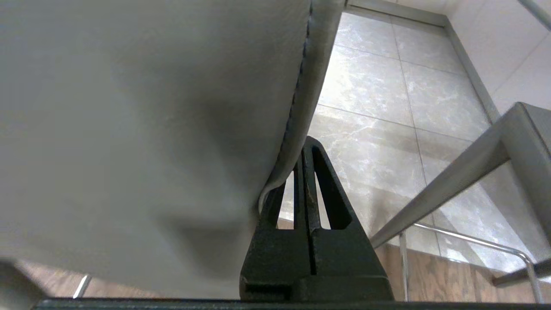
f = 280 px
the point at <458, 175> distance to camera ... 54 cm.
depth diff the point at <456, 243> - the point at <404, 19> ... -112 cm.
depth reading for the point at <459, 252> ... 88 cm.
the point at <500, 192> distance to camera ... 108 cm.
